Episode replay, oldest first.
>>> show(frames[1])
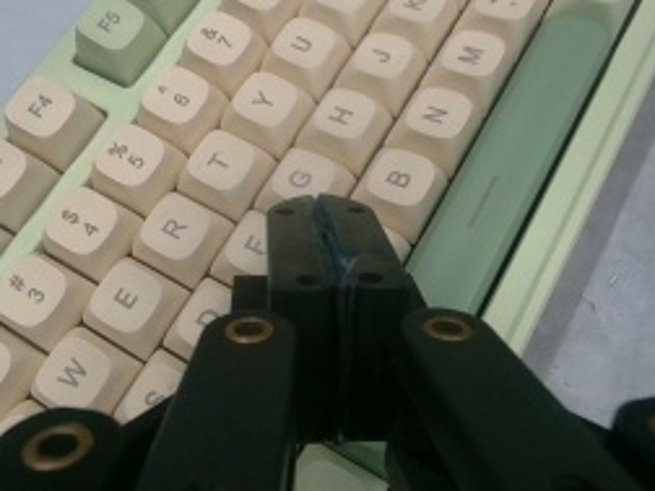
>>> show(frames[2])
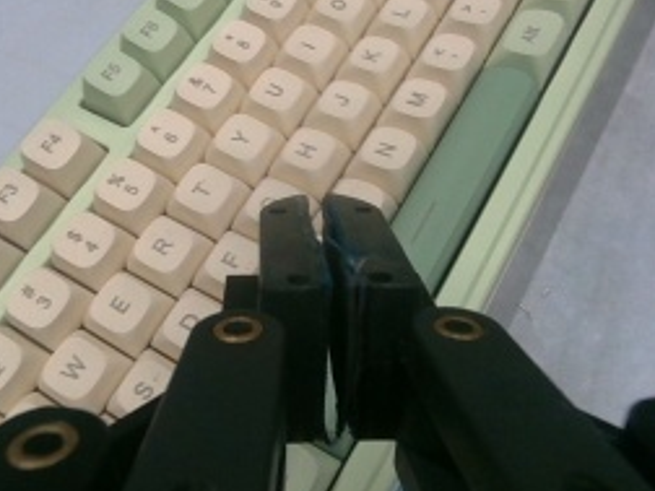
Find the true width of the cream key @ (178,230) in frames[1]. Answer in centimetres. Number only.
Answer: 1.7
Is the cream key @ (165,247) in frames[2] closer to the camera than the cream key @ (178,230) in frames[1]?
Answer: no
